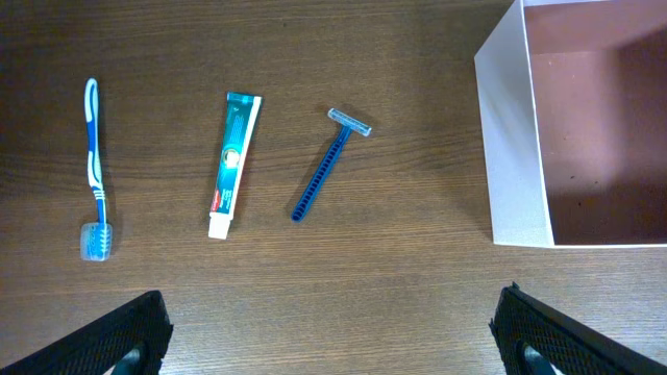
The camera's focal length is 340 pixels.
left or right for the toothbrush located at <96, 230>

Left, judging by the image.

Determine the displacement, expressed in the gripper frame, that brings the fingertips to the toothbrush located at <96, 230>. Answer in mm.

In the end effector's own frame, reaching the toothbrush located at <96, 230> takes a move of 227 mm left, 106 mm down and 199 mm forward.

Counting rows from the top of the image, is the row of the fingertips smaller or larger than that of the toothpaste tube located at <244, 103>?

The row number is larger for the fingertips.

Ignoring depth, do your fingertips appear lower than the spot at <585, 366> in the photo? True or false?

False.

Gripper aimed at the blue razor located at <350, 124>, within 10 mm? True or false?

False.

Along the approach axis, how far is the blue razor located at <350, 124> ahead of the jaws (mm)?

The blue razor located at <350, 124> is 249 mm ahead.

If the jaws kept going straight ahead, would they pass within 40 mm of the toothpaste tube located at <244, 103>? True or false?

False.

